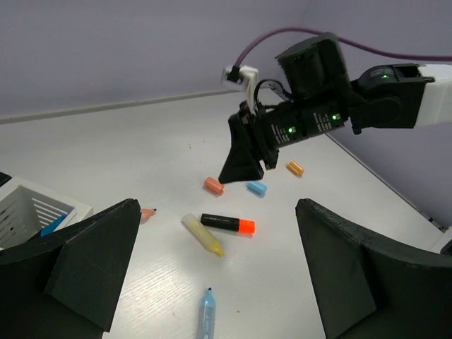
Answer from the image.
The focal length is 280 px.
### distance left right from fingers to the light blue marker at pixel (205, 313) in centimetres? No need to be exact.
Left: 3 cm.

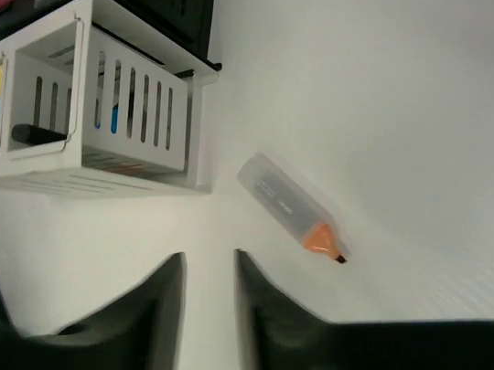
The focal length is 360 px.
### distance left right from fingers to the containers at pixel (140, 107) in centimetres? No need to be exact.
Left: 5 cm.

